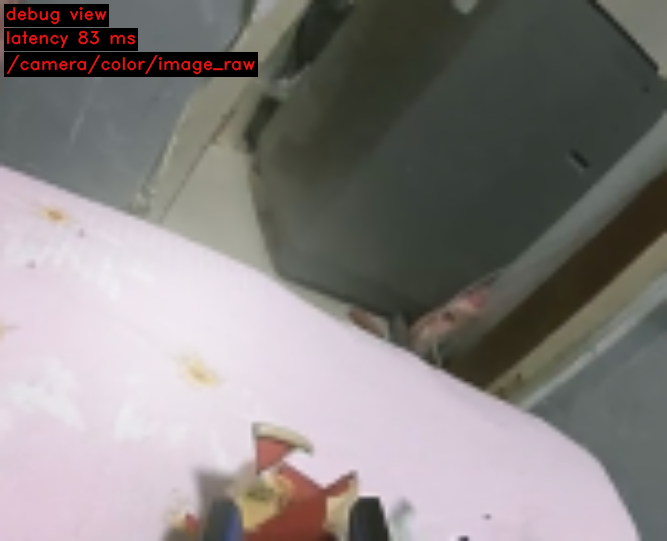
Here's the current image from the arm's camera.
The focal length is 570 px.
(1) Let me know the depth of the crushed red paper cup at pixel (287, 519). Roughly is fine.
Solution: 117 mm
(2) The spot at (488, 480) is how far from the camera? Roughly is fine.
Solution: 233 mm
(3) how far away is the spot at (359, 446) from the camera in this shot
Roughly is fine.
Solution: 195 mm
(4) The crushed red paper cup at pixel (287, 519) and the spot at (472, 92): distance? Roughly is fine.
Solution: 977 mm
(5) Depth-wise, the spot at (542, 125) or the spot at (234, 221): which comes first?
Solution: the spot at (542, 125)
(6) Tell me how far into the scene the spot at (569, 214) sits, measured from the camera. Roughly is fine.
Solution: 1220 mm
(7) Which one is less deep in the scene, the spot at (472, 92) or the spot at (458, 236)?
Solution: the spot at (472, 92)
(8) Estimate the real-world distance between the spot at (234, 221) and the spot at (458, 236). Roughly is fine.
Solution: 498 mm
